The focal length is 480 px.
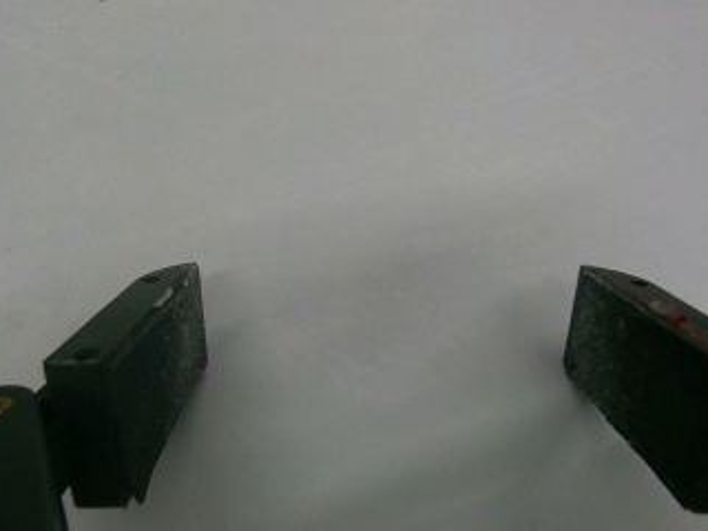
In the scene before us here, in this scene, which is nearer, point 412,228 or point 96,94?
point 412,228

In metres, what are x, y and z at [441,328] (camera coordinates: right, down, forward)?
(0.020, 0.014, 0.111)

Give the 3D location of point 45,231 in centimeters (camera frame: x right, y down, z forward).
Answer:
(-8.1, -0.9, 12.3)

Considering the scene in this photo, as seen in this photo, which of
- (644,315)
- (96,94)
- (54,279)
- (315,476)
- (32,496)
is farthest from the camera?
(96,94)

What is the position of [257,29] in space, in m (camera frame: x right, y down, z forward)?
(-0.032, -0.079, 0.159)

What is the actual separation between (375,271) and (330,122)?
50mm

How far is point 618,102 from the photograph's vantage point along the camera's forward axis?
0.145 metres

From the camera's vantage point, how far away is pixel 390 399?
104 mm

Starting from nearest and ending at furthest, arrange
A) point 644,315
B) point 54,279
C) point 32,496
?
point 32,496 < point 644,315 < point 54,279

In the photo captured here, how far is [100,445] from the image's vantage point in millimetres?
62

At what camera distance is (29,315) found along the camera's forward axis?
0.368 feet

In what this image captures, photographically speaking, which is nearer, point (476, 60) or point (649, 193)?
point (649, 193)

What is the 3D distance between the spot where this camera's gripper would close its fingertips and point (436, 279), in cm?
1.5

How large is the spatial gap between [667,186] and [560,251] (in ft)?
0.125

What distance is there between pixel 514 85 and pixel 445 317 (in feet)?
0.265

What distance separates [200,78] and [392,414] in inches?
4.57

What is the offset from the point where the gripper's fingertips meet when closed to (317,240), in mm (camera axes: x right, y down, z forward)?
(-15, -14, 8)

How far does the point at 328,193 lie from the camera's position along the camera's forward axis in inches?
5.06

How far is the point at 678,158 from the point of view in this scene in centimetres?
13.5

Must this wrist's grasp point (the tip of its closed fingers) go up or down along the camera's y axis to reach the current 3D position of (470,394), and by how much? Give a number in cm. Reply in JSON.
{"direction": "down", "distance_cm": 2.0}

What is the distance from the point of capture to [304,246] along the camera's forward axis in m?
0.121

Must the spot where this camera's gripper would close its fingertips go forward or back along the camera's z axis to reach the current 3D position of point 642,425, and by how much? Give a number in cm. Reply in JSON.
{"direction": "back", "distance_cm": 3.8}

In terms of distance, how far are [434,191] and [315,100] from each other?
0.047 meters

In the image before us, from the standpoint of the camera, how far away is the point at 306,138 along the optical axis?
137 mm

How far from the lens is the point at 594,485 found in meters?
0.097

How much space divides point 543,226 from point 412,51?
0.073m
